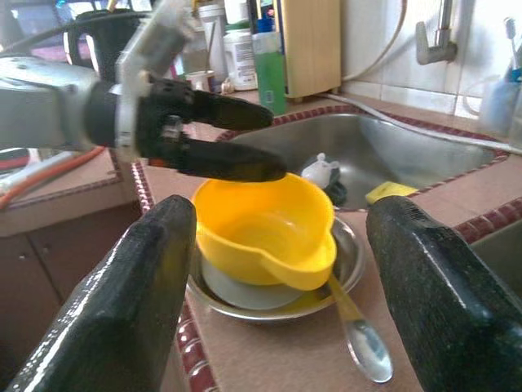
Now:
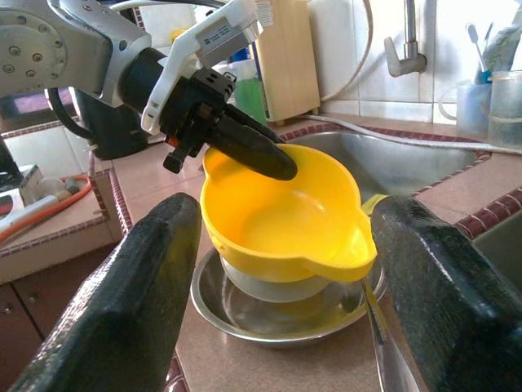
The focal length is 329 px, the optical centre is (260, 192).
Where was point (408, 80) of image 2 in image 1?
[435, 69]
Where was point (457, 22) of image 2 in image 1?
[496, 12]
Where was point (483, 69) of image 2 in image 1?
[514, 67]
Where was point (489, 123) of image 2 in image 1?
[512, 123]
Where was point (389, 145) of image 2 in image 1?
[406, 134]
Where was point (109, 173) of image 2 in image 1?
hidden
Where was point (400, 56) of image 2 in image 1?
[430, 43]
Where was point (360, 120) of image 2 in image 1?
[380, 105]
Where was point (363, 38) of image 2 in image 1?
[393, 20]
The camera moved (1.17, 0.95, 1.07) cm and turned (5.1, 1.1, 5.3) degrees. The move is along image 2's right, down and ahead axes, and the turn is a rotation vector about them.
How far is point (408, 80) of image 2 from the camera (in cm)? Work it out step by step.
In image 1: (435, 69)
Lens distortion: small
With the camera's turn undone = (435, 69) rotated by (-5.1, -1.1, -5.3) degrees = (412, 88)
Disparity in y = 88 − 80 = 8 px, too small to triangulate
Depth by eye ≈ 62.7 cm
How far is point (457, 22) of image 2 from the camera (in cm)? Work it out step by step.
In image 1: (496, 12)
Lens distortion: small
With the camera's turn undone = (496, 12) rotated by (-5.1, -1.1, -5.3) degrees = (461, 31)
Disparity in y = 31 − 22 = 9 px, too small to triangulate
Depth by eye ≈ 51.5 cm
